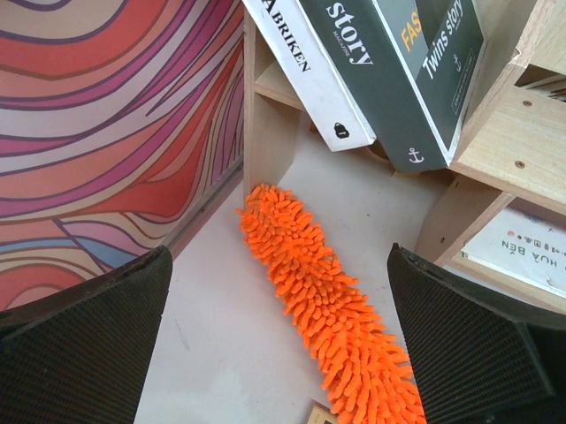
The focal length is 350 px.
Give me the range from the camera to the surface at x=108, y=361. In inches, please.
3.7 inches
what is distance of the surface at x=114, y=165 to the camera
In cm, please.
39.1 centimeters
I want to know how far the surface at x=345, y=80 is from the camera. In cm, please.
22.8 centimeters
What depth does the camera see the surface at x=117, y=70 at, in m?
0.334 meters
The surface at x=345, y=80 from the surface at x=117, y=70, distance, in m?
0.234 meters
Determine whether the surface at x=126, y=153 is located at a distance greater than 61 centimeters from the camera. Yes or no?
no
